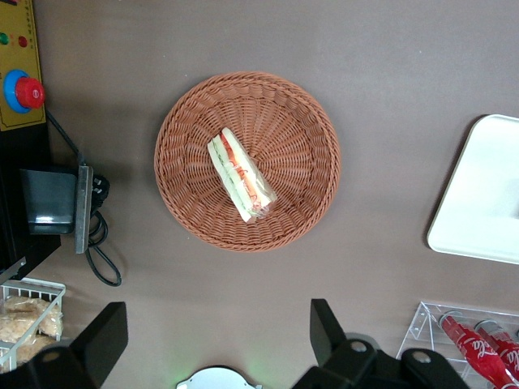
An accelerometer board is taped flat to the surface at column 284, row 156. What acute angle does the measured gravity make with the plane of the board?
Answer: 84 degrees
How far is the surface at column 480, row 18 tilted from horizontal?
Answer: 0 degrees
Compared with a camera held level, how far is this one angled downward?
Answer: 70 degrees
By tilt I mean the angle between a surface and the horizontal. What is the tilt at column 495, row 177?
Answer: 0 degrees
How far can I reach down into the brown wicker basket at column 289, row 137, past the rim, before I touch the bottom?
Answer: 0.041 metres
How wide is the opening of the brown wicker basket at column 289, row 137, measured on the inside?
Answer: 0.275 metres
